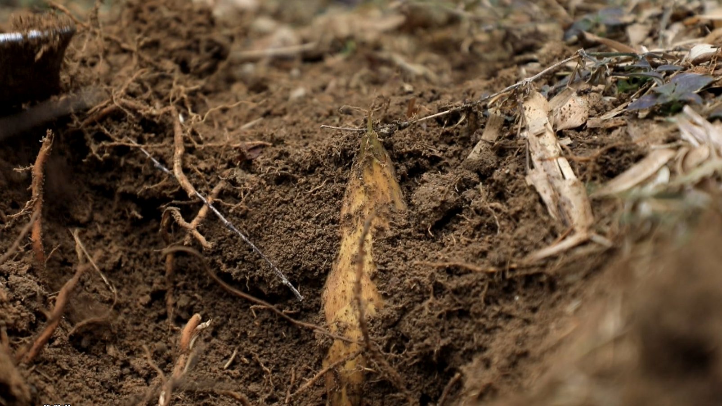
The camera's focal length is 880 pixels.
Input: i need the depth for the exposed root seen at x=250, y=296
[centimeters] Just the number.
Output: 49.8
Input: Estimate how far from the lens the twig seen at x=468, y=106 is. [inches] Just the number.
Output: 20.1
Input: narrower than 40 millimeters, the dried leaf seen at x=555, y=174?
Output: Yes.
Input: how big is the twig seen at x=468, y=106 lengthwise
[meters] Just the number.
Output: 0.156
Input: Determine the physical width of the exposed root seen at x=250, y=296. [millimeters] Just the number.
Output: 3
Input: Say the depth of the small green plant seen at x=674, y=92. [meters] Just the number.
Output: 0.462
